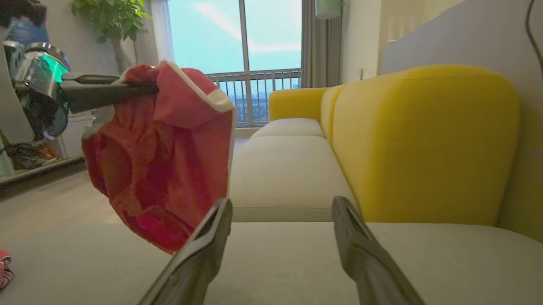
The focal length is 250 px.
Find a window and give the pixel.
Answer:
(238, 46)

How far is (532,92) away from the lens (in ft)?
1.665

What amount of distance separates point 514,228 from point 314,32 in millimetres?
3648

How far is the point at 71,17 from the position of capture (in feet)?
9.645

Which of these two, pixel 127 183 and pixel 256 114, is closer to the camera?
pixel 127 183

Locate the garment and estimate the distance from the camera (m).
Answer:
(167,153), 0.272 m

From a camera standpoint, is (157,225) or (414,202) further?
(414,202)

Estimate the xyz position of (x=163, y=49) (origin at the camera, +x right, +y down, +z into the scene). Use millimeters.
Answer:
(-1672, -1579, 4127)

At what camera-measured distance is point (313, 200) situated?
2.317 feet

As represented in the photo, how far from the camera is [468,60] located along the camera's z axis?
0.746 meters

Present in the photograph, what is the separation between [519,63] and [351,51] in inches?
97.18

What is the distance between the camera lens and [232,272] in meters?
0.348

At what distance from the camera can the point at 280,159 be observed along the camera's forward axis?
1083mm

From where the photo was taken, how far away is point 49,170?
8.320 ft

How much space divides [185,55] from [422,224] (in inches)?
178.32

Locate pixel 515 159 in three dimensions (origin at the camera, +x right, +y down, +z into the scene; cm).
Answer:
(55.5, 1.2, 54.2)

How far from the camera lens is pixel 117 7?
10.450 feet

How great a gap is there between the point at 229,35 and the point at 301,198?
400.7cm

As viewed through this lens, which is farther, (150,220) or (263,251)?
(263,251)

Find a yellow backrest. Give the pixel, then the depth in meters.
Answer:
(425, 142), 0.558 meters
